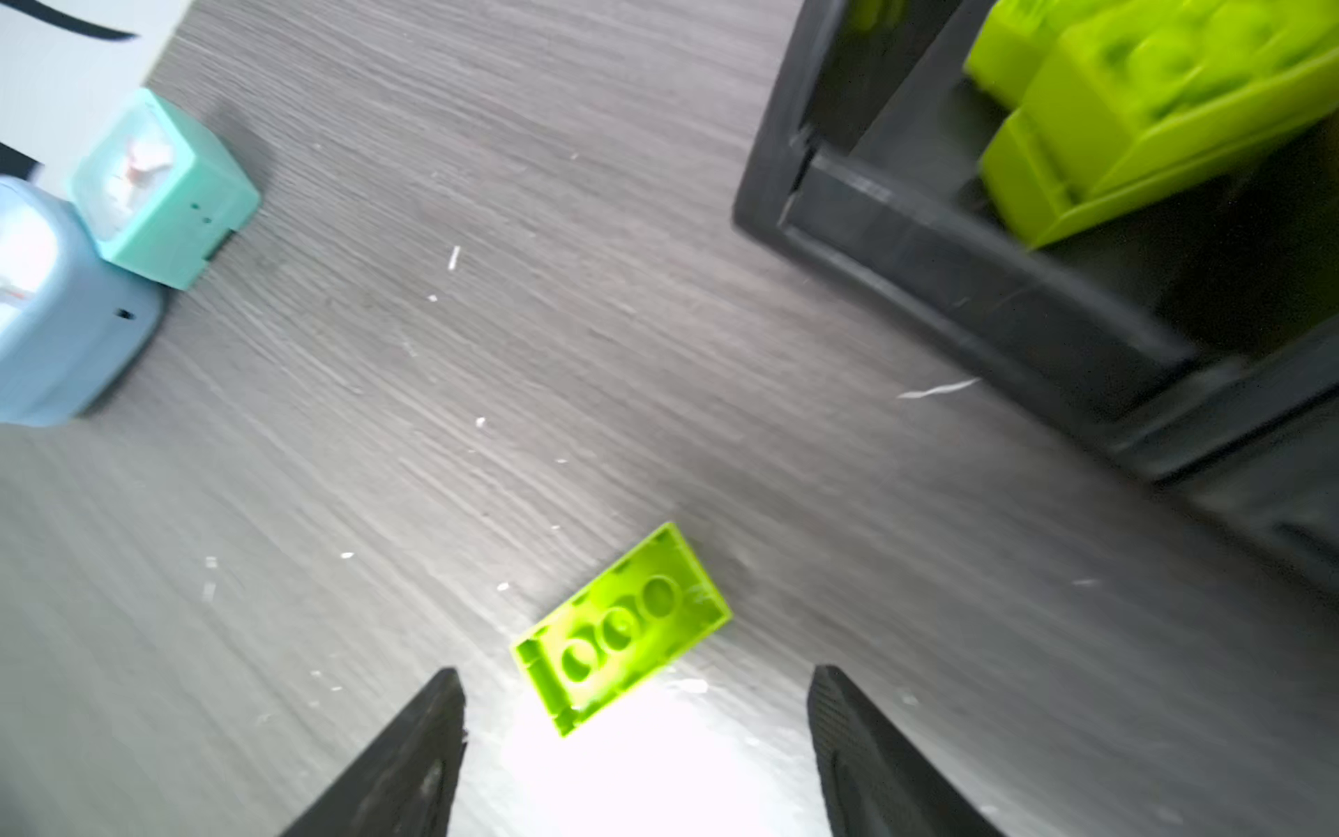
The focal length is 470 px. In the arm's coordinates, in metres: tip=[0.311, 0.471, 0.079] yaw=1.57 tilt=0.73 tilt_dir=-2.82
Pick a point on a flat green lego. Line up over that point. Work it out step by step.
Flat green lego: pixel (623, 626)
Spot straight below the gripper: (679, 639)
Offset right in the image ≈ -0.018 m
Offset up in the image ≈ 0.002 m
Image right, in the arm's axes = (cos(yaw), sin(yaw)) = (cos(1.57), sin(1.57)) = (0.001, 1.000)
Image up, in the arm's axes = (-sin(yaw), cos(yaw)) = (-1.000, 0.001)
Move = offset right · image right + offset up · image up = -0.018 · (0.001, 1.000) + 0.002 · (-1.000, 0.001) = (-0.002, -0.018) m
New position = tip + move = (0.311, 0.471) + (-0.002, -0.018) = (0.309, 0.453) m
Distance to move = √((-0.002)² + (-0.018)²) = 0.018 m
Lined up before the move (within 0.02 m)? 0.018 < 0.02, so yes
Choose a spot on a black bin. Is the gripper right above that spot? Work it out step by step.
Black bin: pixel (942, 290)
Spot straight below the gripper: (679, 639)
Offset right in the image ≈ 0.073 m
Offset up in the image ≈ 0.084 m
Image right, in the arm's axes = (cos(yaw), sin(yaw)) = (cos(1.57), sin(1.57)) = (0.001, 1.000)
Image up, in the arm's axes = (-sin(yaw), cos(yaw)) = (-1.000, 0.001)
Move = offset right · image right + offset up · image up = 0.073 · (0.001, 1.000) + 0.084 · (-1.000, 0.001) = (-0.084, 0.073) m
New position = tip + move = (0.311, 0.471) + (-0.084, 0.073) = (0.227, 0.544) m
Distance to move = √((-0.084)² + 0.073²) = 0.111 m
Lined up (within 0.02 m)? 0.111 ≥ 0.02, so no
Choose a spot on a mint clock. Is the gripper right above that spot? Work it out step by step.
Mint clock: pixel (162, 185)
Spot straight below the gripper: (679, 639)
Offset right in the image ≈ -0.217 m
Offset up in the image ≈ 0.167 m
Image right, in the arm's axes = (cos(yaw), sin(yaw)) = (cos(1.57), sin(1.57)) = (0.001, 1.000)
Image up, in the arm's axes = (-sin(yaw), cos(yaw)) = (-1.000, 0.001)
Move = offset right · image right + offset up · image up = -0.217 · (0.001, 1.000) + 0.167 · (-1.000, 0.001) = (-0.167, -0.217) m
New position = tip + move = (0.311, 0.471) + (-0.167, -0.217) = (0.144, 0.254) m
Distance to move = √((-0.167)² + (-0.217)²) = 0.274 m
Lined up (within 0.02 m)? 0.274 ≥ 0.02, so no
